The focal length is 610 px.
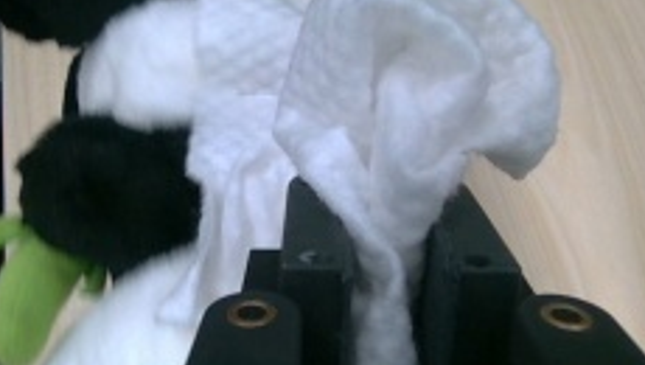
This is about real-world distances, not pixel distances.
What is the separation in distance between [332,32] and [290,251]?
0.104 ft

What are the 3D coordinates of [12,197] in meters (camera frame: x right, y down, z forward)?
(-0.130, 0.006, 0.252)

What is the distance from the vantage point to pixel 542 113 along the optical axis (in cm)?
8.7

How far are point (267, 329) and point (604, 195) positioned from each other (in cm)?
23.4

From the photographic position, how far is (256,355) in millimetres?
64

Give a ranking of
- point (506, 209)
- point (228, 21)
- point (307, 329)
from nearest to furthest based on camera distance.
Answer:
point (307, 329) → point (228, 21) → point (506, 209)

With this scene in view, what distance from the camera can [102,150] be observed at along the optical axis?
0.120m

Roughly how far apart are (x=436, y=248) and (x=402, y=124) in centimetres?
1.8

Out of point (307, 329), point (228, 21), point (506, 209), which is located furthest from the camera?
point (506, 209)

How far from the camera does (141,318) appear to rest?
0.115 meters

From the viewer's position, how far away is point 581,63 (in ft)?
0.943

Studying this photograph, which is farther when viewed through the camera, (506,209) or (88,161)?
(506,209)

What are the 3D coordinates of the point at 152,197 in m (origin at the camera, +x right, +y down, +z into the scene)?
(-0.033, 0.003, 0.119)

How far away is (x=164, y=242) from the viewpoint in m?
0.122

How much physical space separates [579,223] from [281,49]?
0.192 meters

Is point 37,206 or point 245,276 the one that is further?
point 37,206

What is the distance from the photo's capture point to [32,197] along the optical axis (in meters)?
0.126

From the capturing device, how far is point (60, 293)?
0.415 ft

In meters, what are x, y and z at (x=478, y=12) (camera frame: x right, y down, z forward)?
(0.021, -0.023, 0.083)

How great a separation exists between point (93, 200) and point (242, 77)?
0.038m

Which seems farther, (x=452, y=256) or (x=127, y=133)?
(x=127, y=133)

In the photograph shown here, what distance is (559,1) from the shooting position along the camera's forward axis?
0.300 metres

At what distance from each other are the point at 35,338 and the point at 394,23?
93 mm
